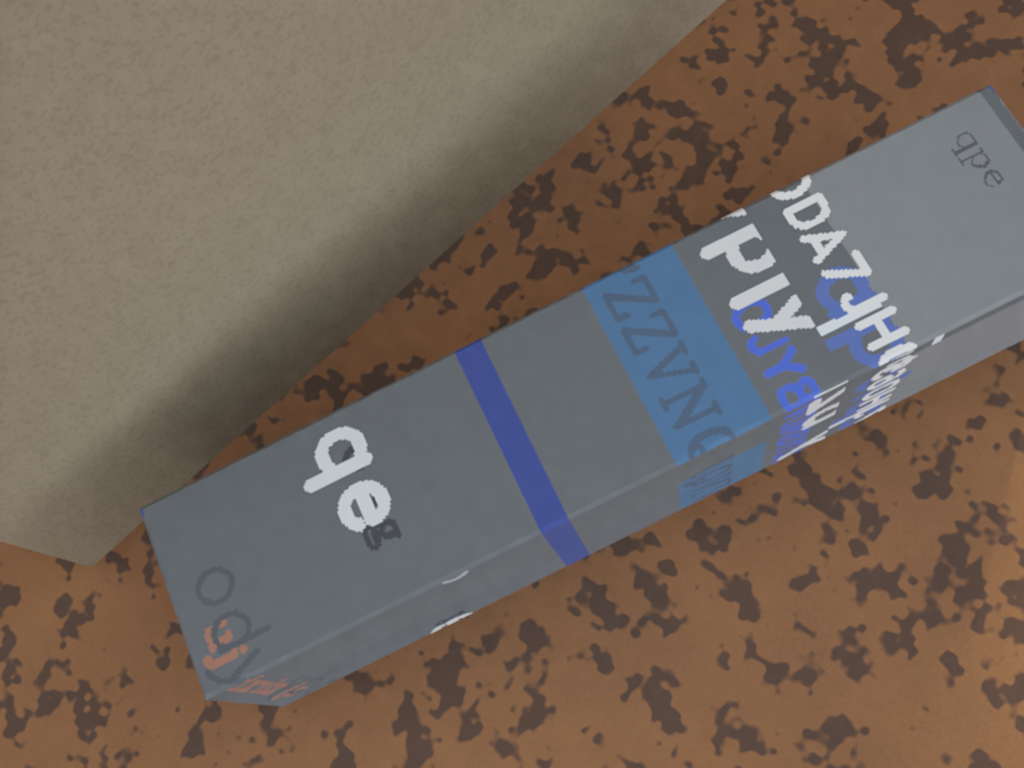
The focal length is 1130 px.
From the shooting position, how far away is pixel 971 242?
215 mm

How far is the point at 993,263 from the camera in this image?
213 mm

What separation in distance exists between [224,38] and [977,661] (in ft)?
0.62

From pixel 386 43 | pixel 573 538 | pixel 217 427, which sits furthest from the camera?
pixel 217 427

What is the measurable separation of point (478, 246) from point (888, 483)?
112 mm

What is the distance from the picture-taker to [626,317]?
0.22 meters

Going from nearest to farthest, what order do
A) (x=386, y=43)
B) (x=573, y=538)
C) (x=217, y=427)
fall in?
1. (x=386, y=43)
2. (x=573, y=538)
3. (x=217, y=427)

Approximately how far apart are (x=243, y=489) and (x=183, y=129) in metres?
0.07

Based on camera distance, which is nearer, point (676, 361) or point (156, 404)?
point (676, 361)

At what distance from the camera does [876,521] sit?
9.65 inches

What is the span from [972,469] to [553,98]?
12.6 cm

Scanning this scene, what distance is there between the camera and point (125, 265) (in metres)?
0.20

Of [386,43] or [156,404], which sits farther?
[156,404]

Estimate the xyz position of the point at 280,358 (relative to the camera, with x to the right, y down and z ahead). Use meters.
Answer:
(-0.054, -0.006, 0.262)

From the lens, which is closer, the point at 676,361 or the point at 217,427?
the point at 676,361

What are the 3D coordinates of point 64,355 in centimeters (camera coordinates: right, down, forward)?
(-8.2, -0.5, 20.6)

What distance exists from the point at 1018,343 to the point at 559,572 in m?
0.12

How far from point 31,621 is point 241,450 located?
64 millimetres

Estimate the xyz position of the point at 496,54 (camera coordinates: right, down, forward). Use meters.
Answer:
(-0.003, -0.068, 0.234)

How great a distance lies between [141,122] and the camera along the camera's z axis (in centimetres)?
17.8

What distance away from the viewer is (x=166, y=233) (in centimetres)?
20.2

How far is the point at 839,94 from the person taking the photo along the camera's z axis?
0.908 feet

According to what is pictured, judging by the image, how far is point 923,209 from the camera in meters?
0.22
